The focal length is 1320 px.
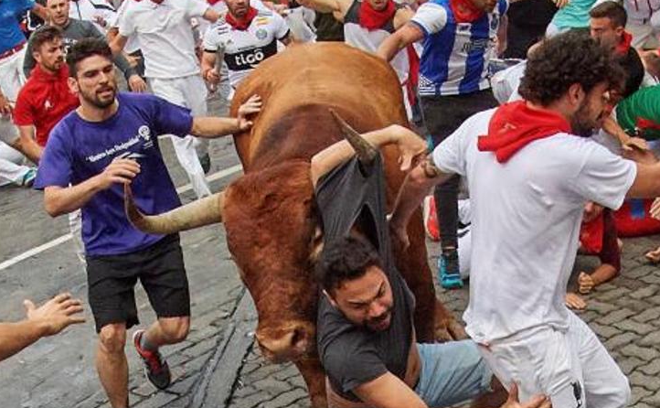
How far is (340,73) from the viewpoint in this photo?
841cm

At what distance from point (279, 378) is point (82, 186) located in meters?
1.97

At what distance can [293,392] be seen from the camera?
8.20 meters

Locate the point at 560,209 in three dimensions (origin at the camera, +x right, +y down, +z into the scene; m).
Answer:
(0.91, 0.02, 5.20)

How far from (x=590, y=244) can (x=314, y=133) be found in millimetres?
2727

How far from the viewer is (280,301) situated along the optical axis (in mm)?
6091

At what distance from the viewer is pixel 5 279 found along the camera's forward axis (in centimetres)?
1182

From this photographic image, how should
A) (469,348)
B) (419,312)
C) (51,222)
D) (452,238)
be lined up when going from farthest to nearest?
(51,222)
(452,238)
(419,312)
(469,348)

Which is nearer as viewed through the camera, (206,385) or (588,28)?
(206,385)

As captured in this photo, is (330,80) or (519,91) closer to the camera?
(519,91)

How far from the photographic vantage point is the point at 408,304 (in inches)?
243

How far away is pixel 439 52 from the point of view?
924 centimetres

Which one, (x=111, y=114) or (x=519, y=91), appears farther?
(x=111, y=114)

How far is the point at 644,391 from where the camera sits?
724 cm

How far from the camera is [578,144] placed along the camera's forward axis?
511 cm

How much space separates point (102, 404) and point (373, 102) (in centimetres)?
266

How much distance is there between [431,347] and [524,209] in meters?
1.31

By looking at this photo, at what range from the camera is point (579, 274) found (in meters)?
8.96

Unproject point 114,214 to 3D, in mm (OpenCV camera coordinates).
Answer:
(-1244, 63, 7777)

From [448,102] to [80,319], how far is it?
4450 millimetres

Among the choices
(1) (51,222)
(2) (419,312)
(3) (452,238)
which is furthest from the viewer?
(1) (51,222)

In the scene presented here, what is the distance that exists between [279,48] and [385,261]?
6.95m

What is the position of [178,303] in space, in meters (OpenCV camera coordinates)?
(-0.90, 0.59, 7.94)
